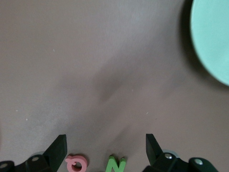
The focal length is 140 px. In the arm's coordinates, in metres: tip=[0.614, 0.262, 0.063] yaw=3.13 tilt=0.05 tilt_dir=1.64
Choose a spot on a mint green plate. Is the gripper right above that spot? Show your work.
Mint green plate: at (211, 39)
Going straight down, the gripper lands at: (108, 116)
Offset right in the image ~ 0.158 m
Offset up in the image ~ 0.120 m
Image right, in the arm's axes = (cos(yaw), sin(yaw)) = (cos(3.13), sin(3.13)) = (-1.000, 0.012)
Image up, in the arm's axes = (-sin(yaw), cos(yaw)) = (-0.012, -1.000)
Move = offset right * image right + offset up * image up = 0.158 * (-1.000, 0.012) + 0.120 * (-0.012, -1.000) = (-0.159, -0.118) m
Target = tip + move = (0.614, 0.262) + (-0.159, -0.118) = (0.455, 0.144) m
Length of the move = sqrt((-0.159)**2 + (-0.118)**2) = 0.198 m
Lined up (within 0.02 m)? 0.198 >= 0.02, so no
